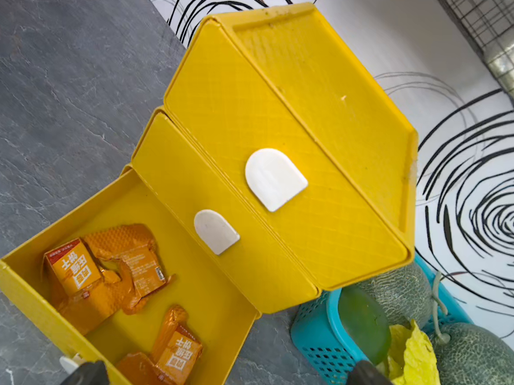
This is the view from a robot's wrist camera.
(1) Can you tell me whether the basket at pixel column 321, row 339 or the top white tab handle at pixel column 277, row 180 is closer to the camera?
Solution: The top white tab handle.
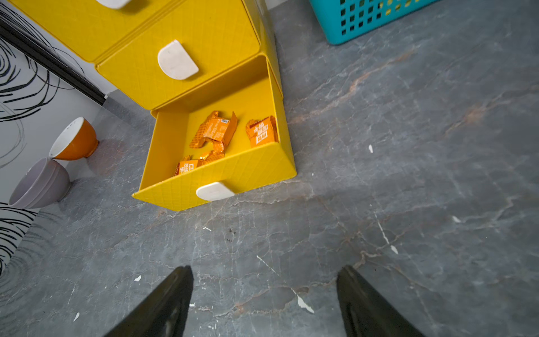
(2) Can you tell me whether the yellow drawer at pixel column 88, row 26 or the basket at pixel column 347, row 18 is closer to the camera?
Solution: The yellow drawer.
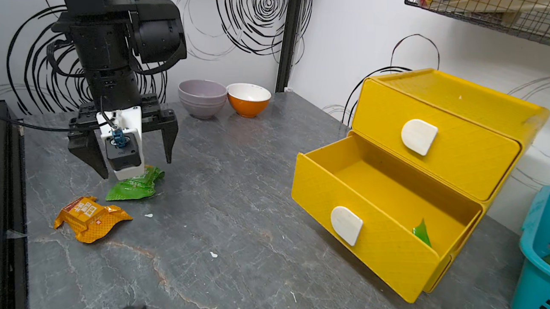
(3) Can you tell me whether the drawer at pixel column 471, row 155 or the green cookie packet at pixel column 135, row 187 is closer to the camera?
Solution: The drawer.
